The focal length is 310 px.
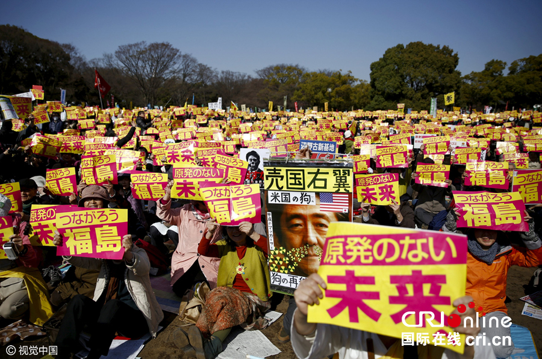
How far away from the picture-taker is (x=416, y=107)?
38844 millimetres

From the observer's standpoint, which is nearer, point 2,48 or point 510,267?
point 510,267

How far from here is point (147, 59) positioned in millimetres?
41750

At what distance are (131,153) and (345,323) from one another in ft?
19.6

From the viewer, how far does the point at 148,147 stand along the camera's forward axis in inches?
360

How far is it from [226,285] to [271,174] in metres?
1.54

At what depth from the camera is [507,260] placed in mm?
3018

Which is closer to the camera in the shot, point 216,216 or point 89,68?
point 216,216

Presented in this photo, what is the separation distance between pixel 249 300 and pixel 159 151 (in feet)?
16.8

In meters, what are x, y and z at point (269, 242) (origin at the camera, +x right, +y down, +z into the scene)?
(-0.02, 0.64, 3.11)

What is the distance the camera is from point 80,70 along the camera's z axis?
40.1 meters

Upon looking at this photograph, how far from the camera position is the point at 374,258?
5.27 feet

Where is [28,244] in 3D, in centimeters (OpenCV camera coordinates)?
(-280, 75, 355)

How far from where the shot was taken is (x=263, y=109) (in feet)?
172

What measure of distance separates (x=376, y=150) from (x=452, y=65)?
139ft

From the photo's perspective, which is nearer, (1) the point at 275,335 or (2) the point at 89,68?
(1) the point at 275,335

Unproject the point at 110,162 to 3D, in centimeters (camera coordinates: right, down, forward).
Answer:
(-288, -30, 552)

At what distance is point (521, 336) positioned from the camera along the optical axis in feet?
11.5

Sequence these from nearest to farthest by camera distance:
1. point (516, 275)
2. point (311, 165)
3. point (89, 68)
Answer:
point (311, 165), point (516, 275), point (89, 68)

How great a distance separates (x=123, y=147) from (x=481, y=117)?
29.1 m

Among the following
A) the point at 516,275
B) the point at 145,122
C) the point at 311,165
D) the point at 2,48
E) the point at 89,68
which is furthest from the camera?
the point at 89,68

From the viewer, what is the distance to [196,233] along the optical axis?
434 cm

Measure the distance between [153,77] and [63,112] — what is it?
27.3 metres
